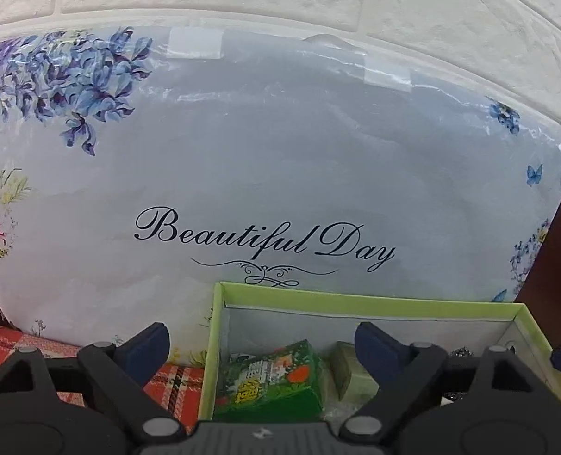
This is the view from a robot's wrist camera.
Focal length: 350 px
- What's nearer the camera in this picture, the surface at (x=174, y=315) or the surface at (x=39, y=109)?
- The nearer one is the surface at (x=39, y=109).
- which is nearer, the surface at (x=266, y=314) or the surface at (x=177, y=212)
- The nearer one is the surface at (x=177, y=212).
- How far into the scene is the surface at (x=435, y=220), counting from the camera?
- The surface at (x=435, y=220) sits about 220 mm away.
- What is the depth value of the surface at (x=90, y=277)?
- It's 227 mm away.
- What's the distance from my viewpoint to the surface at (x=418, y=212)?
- About 216 mm.
